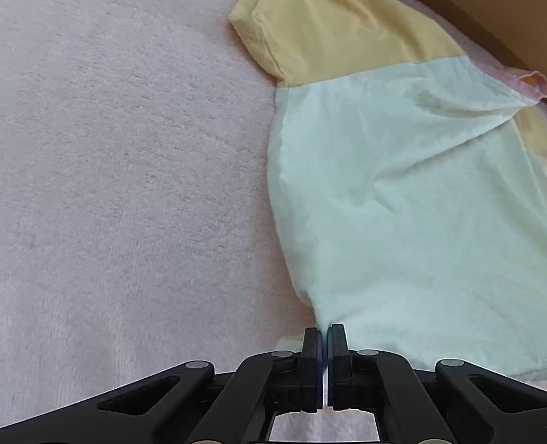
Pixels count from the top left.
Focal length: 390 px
Q1. What depth does the camera see the pale pink fluffy towel at (70, 149) at (centimeters)?
A1. 20.9

Q2. which one closer to camera, point (181, 201) or point (63, 324)?
A2. point (63, 324)

Q3. Estimate depth: point (434, 233). Answer in centimeters.
A3. 25.1

Q4. What's the camera depth reading for point (193, 418) (centimeters)?
A4. 7.7

